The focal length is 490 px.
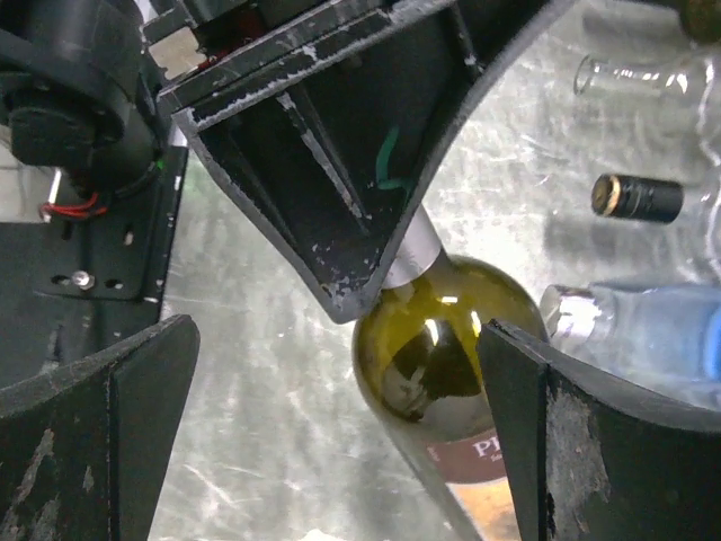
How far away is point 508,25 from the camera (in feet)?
0.328

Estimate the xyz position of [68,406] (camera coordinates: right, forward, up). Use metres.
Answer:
(-0.050, 0.083, -0.023)

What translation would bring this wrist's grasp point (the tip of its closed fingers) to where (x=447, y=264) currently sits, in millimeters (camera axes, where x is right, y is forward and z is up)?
(36, 15, 20)

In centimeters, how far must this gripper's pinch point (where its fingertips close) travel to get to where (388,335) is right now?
2.4

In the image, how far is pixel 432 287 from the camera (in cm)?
15.8

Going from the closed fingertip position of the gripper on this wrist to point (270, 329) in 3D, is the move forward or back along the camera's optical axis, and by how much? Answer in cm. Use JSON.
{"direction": "forward", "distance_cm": 17.7}

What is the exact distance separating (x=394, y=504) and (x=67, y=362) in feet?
0.737

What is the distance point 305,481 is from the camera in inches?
11.88

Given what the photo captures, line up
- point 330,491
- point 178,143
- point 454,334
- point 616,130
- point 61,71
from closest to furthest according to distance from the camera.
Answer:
point 454,334 < point 61,71 < point 330,491 < point 178,143 < point 616,130

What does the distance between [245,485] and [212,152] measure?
25.1 centimetres

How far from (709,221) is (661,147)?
6.7 cm

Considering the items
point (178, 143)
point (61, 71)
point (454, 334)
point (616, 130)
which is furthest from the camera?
point (616, 130)

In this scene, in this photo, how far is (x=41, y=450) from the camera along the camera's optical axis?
76mm

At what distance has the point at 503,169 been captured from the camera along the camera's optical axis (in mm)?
370

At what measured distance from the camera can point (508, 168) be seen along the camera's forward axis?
0.370m

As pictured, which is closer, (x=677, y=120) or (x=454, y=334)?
(x=454, y=334)

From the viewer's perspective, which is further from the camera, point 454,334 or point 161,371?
point 454,334

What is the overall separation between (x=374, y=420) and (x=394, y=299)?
173 millimetres

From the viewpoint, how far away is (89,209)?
1.069 feet

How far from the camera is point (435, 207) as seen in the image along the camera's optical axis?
1.173ft

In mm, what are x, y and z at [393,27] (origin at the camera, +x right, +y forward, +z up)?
(6, 93, 46)

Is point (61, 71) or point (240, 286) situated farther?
point (240, 286)

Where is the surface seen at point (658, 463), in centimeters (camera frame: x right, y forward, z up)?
(3.8, 6.2, -2.5)

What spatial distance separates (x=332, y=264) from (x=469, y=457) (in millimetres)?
86

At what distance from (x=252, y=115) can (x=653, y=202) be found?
0.934ft

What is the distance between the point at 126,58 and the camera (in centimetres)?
24.3

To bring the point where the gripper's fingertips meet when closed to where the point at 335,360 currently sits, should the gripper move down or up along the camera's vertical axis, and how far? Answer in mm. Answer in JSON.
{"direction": "down", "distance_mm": 41}
